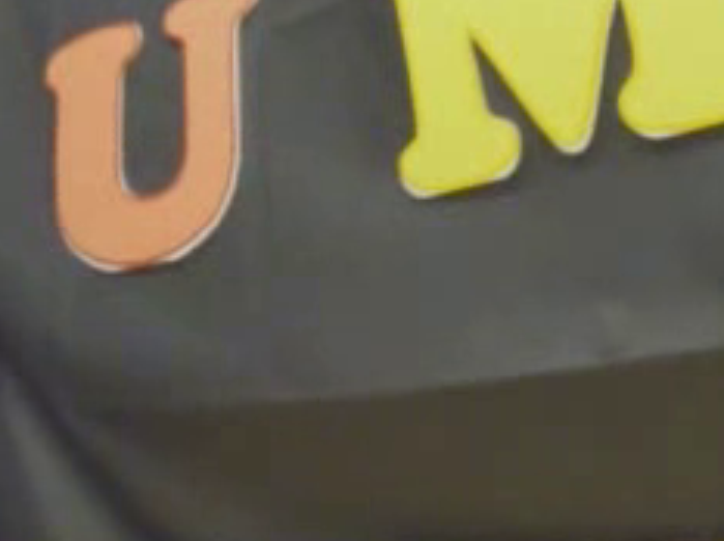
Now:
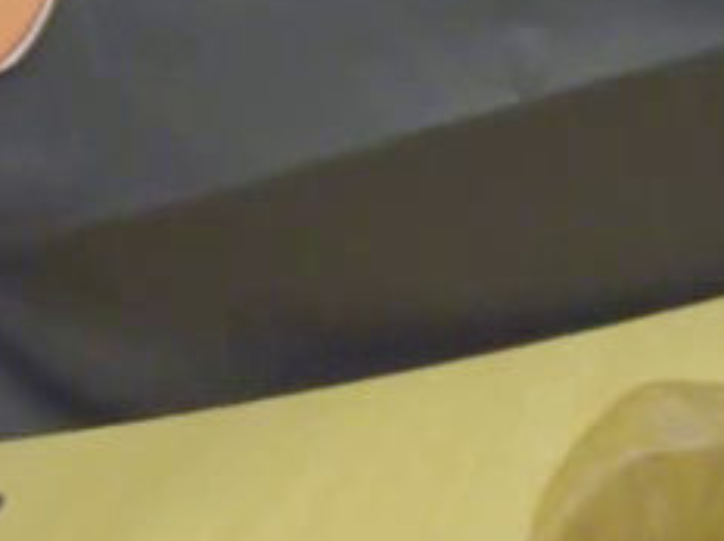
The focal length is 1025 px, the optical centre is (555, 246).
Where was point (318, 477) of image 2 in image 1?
out of view
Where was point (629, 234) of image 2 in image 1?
[671, 484]
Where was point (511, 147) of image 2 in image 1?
[584, 399]
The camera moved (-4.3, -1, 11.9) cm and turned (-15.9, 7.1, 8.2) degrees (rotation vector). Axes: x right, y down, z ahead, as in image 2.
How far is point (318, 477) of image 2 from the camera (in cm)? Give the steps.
In image 1: out of view, so can't triangulate
Depth ≈ 58.1 cm
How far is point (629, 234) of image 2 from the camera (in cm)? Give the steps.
In image 1: (671, 484)
Lens distortion: too large to triangulate
Depth ≈ 66.4 cm
